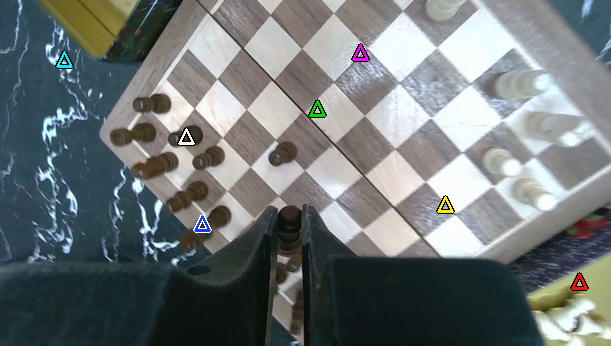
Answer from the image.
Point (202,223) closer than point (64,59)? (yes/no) Yes
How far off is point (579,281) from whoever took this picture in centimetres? 22.6 cm, roughly.
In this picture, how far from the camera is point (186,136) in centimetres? It's roughly 22.2 cm from the lens.
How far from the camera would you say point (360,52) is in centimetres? Around 20.1 cm.
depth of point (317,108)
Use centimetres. It's about 21.6 cm away.
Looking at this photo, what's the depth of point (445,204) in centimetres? Approximately 21.3 cm.
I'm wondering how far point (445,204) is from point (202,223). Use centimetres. That's roughly 17.0 cm.
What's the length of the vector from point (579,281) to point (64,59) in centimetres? Approximately 46.1 cm.
